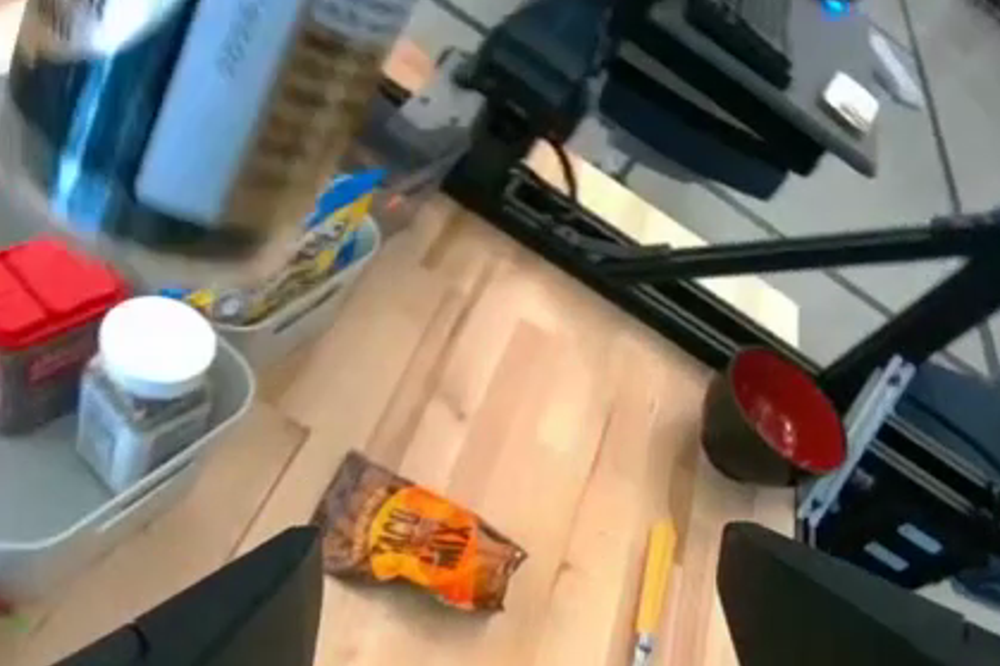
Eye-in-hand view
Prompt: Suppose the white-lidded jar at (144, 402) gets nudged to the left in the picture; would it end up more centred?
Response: no

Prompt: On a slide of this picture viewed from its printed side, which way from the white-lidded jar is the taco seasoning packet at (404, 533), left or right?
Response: right

